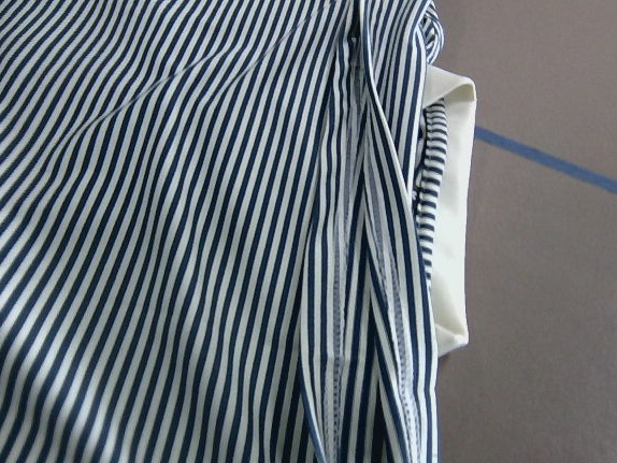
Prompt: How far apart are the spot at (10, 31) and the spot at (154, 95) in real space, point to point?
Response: 9.7 centimetres

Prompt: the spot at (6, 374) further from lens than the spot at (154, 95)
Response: no

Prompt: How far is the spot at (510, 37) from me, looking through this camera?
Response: 35.4 centimetres

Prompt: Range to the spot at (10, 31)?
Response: 27.9 centimetres

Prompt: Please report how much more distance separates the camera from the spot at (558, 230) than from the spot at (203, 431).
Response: 8.9 centimetres

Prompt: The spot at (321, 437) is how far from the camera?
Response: 19.3 centimetres

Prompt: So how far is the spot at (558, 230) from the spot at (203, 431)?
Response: 21.6 centimetres

